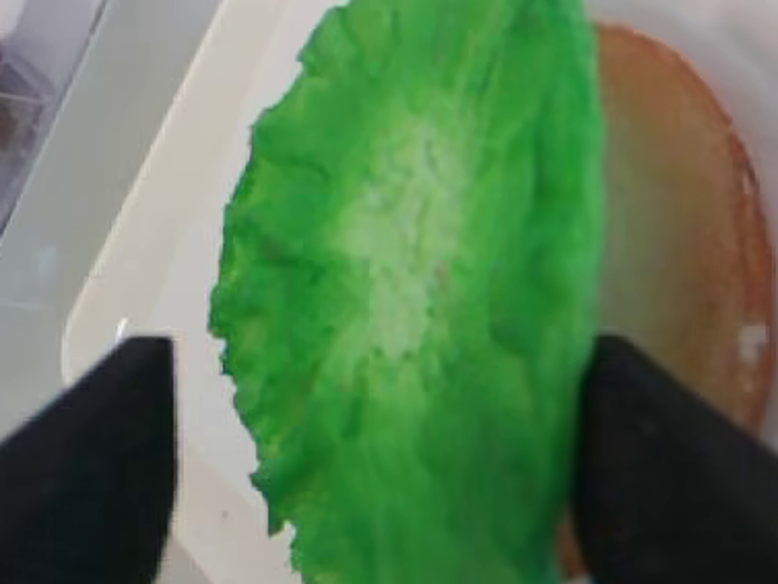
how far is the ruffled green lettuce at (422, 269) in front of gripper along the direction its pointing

About 1.4 centimeters.

